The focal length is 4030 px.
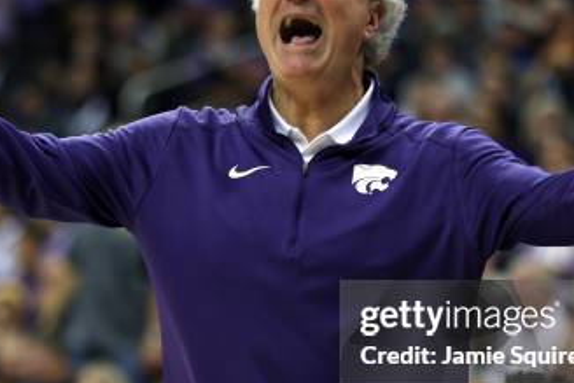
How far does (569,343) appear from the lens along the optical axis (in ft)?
32.5

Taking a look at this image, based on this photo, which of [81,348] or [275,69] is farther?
[81,348]

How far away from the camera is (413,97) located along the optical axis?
21418 millimetres

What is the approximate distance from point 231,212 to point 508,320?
0.80m

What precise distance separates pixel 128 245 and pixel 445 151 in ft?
38.9

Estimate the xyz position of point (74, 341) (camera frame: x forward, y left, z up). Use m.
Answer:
(19.44, 1.03, -0.73)

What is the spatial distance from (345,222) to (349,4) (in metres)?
0.62

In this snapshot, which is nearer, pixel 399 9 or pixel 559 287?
pixel 399 9

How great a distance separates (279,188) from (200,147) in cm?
30

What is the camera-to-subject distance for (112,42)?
2898cm

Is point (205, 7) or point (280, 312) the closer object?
point (280, 312)

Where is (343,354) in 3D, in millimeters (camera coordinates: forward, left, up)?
(6898, -97, -279)

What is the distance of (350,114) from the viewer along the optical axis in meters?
7.44

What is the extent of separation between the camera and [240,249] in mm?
7054

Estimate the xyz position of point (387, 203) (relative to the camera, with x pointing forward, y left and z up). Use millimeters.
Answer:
(7073, -177, -22)

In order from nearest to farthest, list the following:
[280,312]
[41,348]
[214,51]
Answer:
[280,312]
[41,348]
[214,51]

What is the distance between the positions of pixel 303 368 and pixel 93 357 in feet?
40.5

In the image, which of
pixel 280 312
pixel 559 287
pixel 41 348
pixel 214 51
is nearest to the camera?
pixel 280 312

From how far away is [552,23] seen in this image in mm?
22460

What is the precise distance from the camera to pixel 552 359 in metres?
9.18

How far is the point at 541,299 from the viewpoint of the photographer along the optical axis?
998 centimetres

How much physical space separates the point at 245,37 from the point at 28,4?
4400 millimetres

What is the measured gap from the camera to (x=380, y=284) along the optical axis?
698 centimetres
